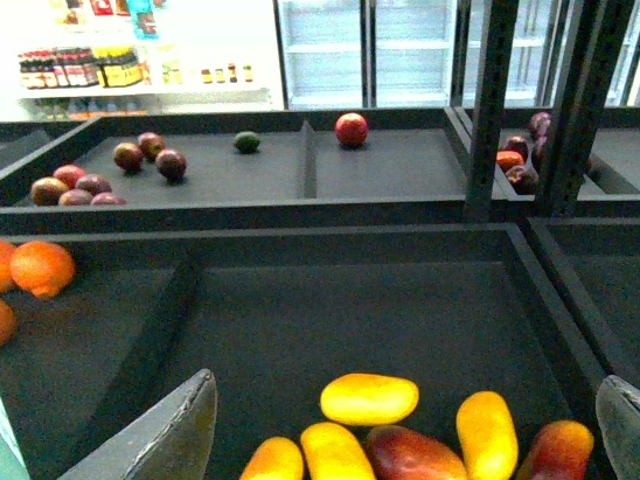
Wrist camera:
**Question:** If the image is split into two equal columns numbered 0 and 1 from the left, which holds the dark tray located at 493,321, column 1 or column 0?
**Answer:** column 1

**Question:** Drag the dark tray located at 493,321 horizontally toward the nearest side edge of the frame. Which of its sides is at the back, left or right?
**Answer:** left

